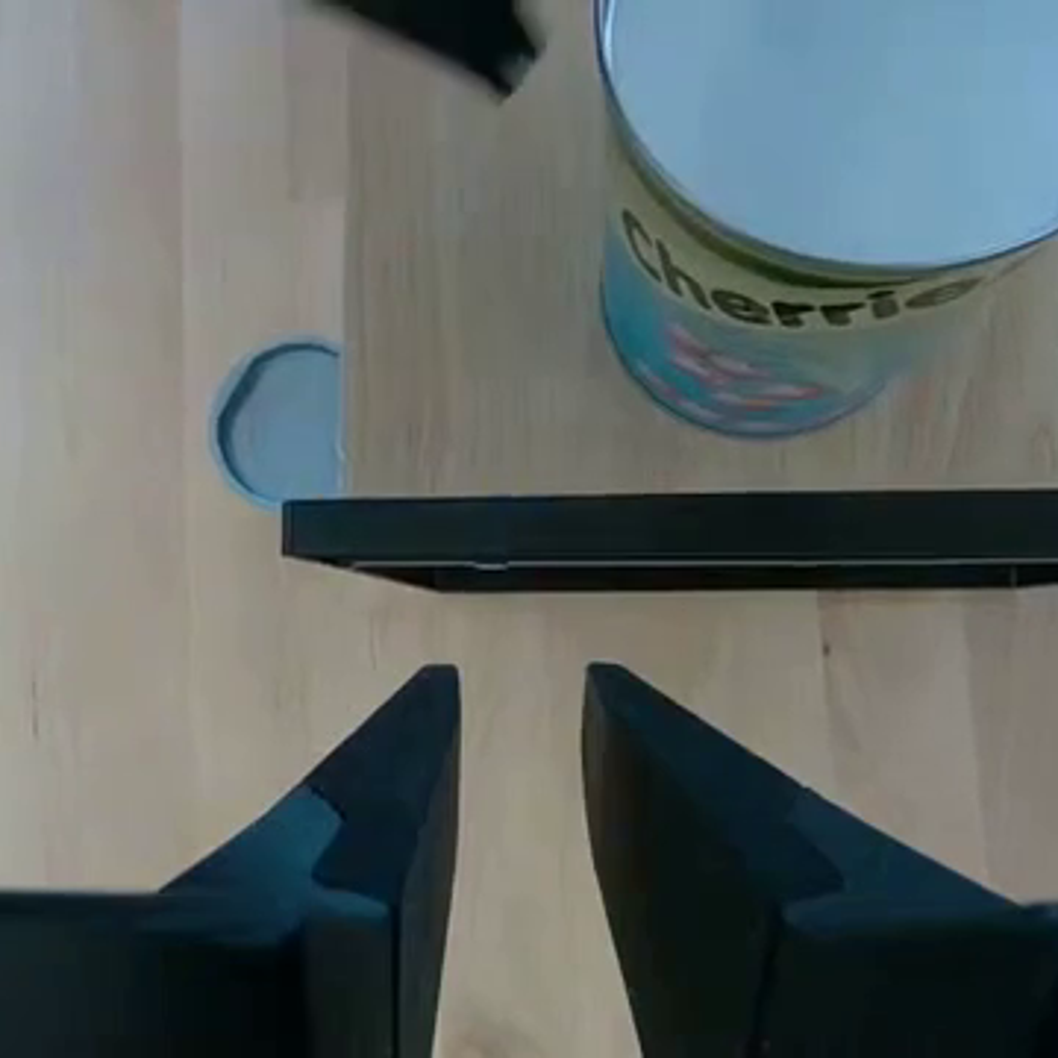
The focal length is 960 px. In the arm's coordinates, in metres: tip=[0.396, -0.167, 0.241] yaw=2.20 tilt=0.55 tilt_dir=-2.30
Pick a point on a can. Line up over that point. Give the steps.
Can: pixel (850, 163)
Spot straight below the gripper: (545, 713)
Error right in the picture ~ 0.043 m
Error up in the picture ~ 0.065 m
Picture right, in the arm's axes = (cos(yaw), sin(yaw)) = (cos(2.20), sin(2.20)) = (-0.589, 0.808)
Picture up, in the arm's axes = (-sin(yaw), cos(yaw)) = (-0.808, -0.589)
Move = error right * picture right + error up * picture up = 0.043 * (-0.589, 0.808) + 0.065 * (-0.808, -0.589) = (-0.078, -0.004) m
Goal = tip + move = (0.396, -0.167) + (-0.078, -0.004) = (0.318, -0.171) m
Length of the move = sqrt((-0.078)**2 + (-0.004)**2) = 0.078 m
Lined up to begin with (within 0.02 m)? 0.078 >= 0.02, so no
